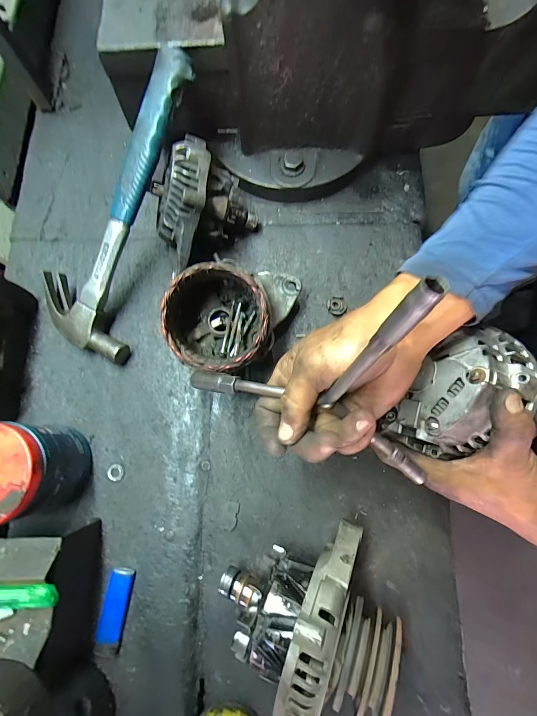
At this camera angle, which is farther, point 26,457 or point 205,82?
point 205,82

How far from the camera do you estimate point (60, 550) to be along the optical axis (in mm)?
300

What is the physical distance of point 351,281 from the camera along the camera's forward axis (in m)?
0.43

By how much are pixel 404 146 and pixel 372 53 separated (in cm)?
16.1

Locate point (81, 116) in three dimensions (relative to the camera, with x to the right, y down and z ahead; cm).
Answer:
(-30.5, -39.4, 52.6)

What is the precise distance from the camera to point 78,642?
0.32 meters

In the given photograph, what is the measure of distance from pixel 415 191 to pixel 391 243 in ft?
0.29

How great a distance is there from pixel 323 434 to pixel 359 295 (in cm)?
25.4

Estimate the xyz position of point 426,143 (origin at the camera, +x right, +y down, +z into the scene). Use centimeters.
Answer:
(21.9, -29.7, 44.6)

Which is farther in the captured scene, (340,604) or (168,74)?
(168,74)

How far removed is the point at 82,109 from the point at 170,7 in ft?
0.91

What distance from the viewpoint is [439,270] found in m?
0.22

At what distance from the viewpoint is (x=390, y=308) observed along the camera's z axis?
0.721ft

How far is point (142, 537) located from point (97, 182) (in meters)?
0.50

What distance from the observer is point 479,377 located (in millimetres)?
246

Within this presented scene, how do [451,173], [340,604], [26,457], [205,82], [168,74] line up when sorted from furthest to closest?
[451,173]
[205,82]
[168,74]
[26,457]
[340,604]

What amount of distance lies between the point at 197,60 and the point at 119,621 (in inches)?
23.99

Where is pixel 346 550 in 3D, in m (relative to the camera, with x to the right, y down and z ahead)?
(0.070, 0.172, 0.287)

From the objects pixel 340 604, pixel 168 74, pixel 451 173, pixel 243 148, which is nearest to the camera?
pixel 340 604

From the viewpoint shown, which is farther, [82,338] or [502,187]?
[82,338]

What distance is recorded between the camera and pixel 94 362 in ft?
1.36

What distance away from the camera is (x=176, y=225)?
1.192ft

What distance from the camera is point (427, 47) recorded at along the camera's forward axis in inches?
13.14
